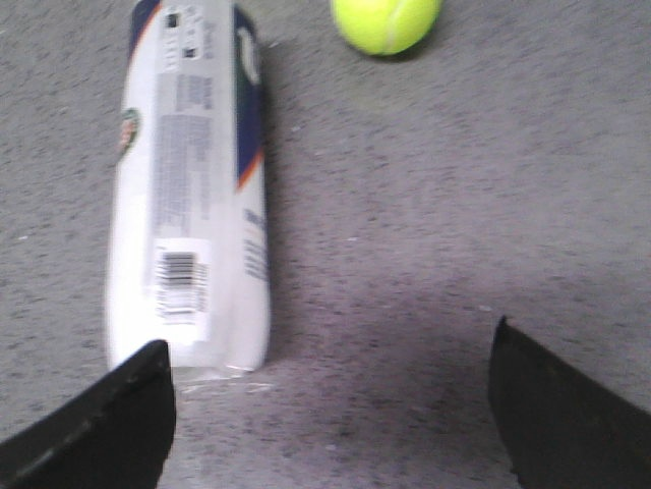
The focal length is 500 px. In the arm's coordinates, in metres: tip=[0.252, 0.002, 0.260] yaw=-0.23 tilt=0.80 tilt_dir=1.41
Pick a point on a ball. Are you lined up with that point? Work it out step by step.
Ball: at (382, 28)
Spot straight below the gripper: (357, 422)
Offset right in the picture ≈ 0.027 m
Offset up in the picture ≈ 0.220 m
Picture right, in the arm's axes = (cos(yaw), sin(yaw)) = (cos(-0.23), sin(-0.23)) = (0.974, -0.228)
Picture up, in the arm's axes = (-sin(yaw), cos(yaw)) = (0.228, 0.974)
Move = offset right × picture right + offset up × picture up = 0.027 × (0.974, -0.228) + 0.220 × (0.228, 0.974) = (0.076, 0.208) m
New position = tip + move = (0.252, 0.002) + (0.076, 0.208) = (0.328, 0.210) m
Distance to move = √(0.076² + 0.208²) = 0.221 m
Lined up (within 0.02 m)? 0.221 ≥ 0.02, so no
